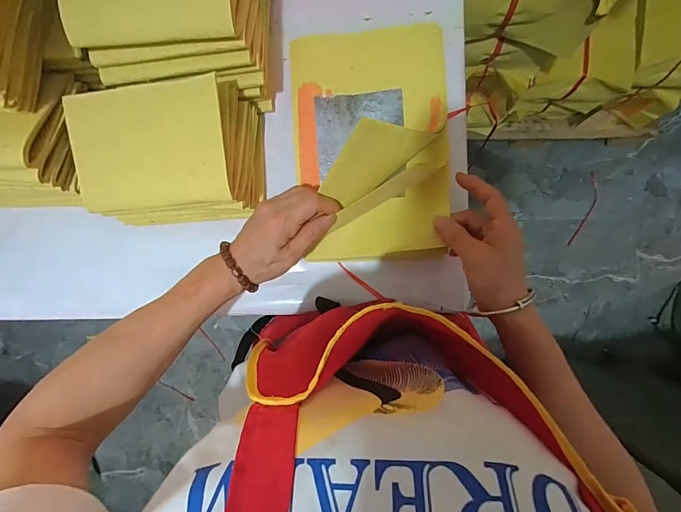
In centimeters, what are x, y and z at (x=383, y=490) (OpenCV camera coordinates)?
(1.7, 9.6, 14.3)

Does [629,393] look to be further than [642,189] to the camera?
No

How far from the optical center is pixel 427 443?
0.152 meters

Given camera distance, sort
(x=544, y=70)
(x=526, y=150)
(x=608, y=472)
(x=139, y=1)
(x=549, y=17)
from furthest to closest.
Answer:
(x=526, y=150)
(x=544, y=70)
(x=549, y=17)
(x=139, y=1)
(x=608, y=472)

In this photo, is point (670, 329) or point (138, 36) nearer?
point (138, 36)

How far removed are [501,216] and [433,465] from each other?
22.3 centimetres

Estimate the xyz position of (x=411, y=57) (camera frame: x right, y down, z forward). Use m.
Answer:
(0.075, -0.208, 0.367)

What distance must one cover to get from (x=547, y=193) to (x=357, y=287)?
1.181 meters

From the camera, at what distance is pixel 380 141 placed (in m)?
0.298

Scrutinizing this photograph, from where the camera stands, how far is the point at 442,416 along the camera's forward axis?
0.539 feet

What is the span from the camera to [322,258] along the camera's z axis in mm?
383

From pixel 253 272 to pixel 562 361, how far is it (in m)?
0.275

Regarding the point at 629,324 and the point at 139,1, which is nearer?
the point at 139,1

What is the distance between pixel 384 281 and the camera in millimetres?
415

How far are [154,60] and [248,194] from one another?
15.2 centimetres

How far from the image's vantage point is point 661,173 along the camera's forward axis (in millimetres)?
1267

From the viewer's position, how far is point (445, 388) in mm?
184

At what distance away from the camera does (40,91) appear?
33.7 centimetres

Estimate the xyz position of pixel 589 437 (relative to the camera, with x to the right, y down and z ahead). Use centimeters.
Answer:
(19.6, 14.3, 27.6)

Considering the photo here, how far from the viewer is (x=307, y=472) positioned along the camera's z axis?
0.147 m

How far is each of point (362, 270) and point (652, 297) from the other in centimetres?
141.6

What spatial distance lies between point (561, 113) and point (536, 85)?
0.352 metres

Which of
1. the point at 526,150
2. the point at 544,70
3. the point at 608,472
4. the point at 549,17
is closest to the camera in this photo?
the point at 608,472
